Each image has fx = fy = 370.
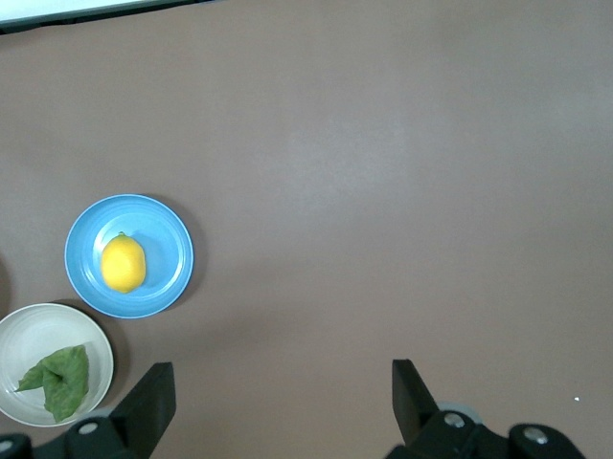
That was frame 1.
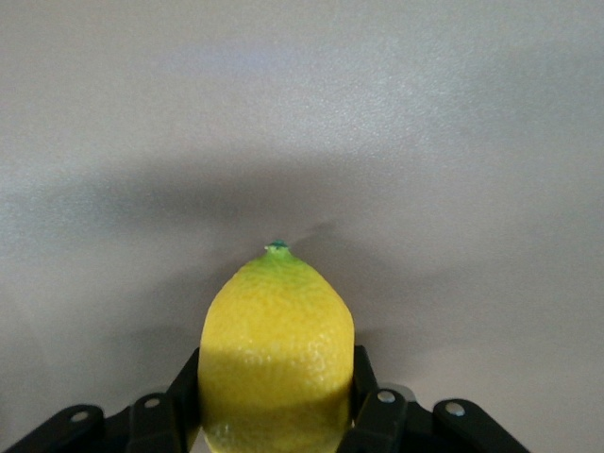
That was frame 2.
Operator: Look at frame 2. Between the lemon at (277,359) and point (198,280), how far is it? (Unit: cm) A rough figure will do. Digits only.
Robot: 7
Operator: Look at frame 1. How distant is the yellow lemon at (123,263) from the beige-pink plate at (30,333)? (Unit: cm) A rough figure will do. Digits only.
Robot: 22
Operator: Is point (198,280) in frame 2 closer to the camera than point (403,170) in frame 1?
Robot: Yes.
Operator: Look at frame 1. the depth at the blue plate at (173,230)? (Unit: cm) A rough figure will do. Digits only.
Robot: 60
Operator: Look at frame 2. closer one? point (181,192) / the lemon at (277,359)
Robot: lemon at (277,359)
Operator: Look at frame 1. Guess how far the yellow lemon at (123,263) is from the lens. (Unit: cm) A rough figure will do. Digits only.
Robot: 55
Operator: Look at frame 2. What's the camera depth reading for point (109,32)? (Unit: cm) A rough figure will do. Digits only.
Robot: 15
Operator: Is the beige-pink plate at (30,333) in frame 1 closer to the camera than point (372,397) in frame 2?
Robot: No.
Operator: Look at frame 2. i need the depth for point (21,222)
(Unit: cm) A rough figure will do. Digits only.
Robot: 16
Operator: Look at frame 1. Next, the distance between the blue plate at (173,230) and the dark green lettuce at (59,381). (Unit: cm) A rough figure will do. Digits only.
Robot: 30
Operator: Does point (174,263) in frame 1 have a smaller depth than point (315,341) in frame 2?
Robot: No.
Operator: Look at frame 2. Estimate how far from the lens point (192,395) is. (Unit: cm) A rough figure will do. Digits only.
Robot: 13
